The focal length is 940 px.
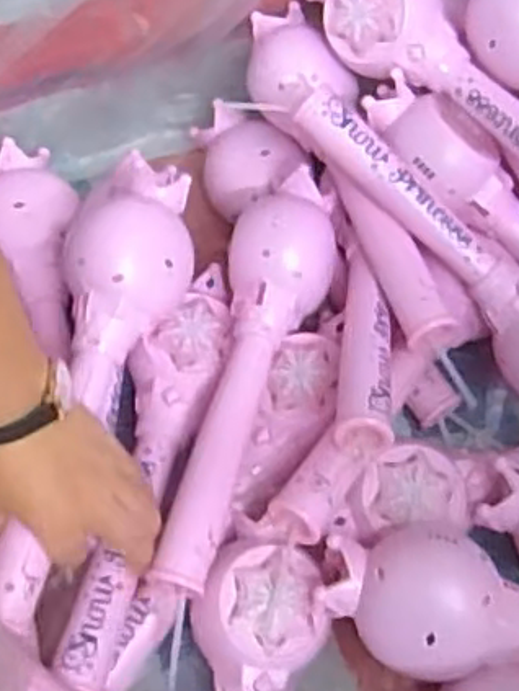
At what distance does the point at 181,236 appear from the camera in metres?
0.636

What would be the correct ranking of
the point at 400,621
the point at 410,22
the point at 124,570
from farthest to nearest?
1. the point at 410,22
2. the point at 124,570
3. the point at 400,621

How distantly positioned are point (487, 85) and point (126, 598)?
424 mm

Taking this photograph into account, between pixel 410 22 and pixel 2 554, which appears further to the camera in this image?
pixel 410 22

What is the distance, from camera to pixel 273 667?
0.573m

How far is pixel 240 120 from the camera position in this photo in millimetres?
758

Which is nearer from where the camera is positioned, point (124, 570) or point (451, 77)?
point (124, 570)

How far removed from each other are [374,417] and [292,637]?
0.472 feet

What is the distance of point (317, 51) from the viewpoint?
2.327ft

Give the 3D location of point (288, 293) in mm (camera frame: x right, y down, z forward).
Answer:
(20, -36, 645)

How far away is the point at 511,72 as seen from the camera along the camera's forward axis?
65.7 cm

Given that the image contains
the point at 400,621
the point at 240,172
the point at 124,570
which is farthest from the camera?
the point at 240,172

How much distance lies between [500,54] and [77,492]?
1.363 feet

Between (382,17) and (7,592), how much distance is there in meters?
0.455

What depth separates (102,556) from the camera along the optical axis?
0.599 metres

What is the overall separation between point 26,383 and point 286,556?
19.7 centimetres

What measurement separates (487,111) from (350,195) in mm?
113

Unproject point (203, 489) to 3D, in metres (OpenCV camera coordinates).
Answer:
(-0.036, 0.092, 0.607)

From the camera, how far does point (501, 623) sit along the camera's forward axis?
1.769ft

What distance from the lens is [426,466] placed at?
0.618 metres

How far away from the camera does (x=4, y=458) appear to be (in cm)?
53.4

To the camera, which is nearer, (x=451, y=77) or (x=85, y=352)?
(x=85, y=352)

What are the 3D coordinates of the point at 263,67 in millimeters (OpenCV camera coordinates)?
(3, -211, 709)
